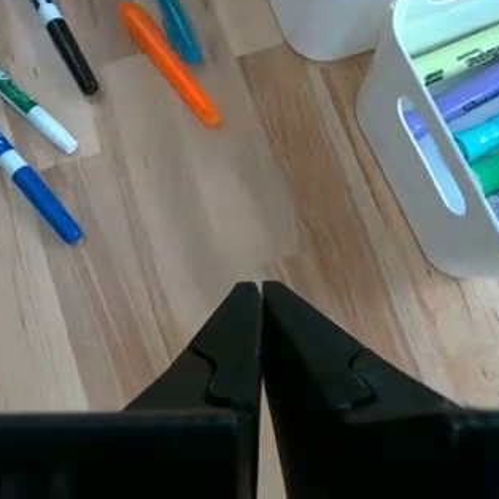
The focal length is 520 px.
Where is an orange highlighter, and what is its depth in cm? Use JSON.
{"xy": [139, 23], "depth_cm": 28.9}
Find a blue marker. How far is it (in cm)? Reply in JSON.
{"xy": [8, 158], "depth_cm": 26.6}
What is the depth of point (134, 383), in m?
0.255
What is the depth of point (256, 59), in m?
0.297
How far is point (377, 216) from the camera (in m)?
0.280
